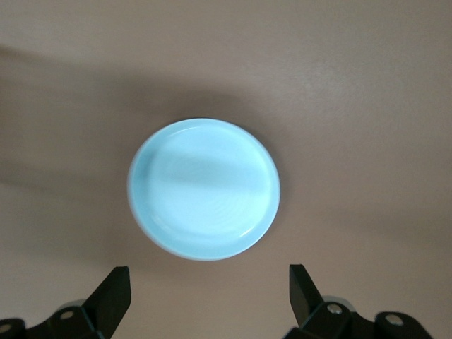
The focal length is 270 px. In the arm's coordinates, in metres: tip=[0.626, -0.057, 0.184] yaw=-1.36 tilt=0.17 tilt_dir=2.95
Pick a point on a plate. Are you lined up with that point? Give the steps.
Plate: pixel (203, 185)
Where the gripper would land: (227, 178)
Gap right in the image ~ -0.031 m
Gap up in the image ~ -0.009 m
Image right, in the arm's axes = (cos(yaw), sin(yaw)) = (cos(-1.36), sin(-1.36)) = (0.209, -0.978)
Image up, in the arm's axes = (-sin(yaw), cos(yaw)) = (0.978, 0.209)
Move = gap right * image right + gap up * image up = -0.031 * (0.209, -0.978) + (-0.009) * (0.978, 0.209) = (-0.015, 0.028) m
New position = tip + move = (0.626, -0.057) + (-0.015, 0.028) = (0.611, -0.029) m
Length of the move = sqrt((-0.015)**2 + 0.028**2) = 0.032 m
Lined up (within 0.02 m)? 0.032 >= 0.02, so no
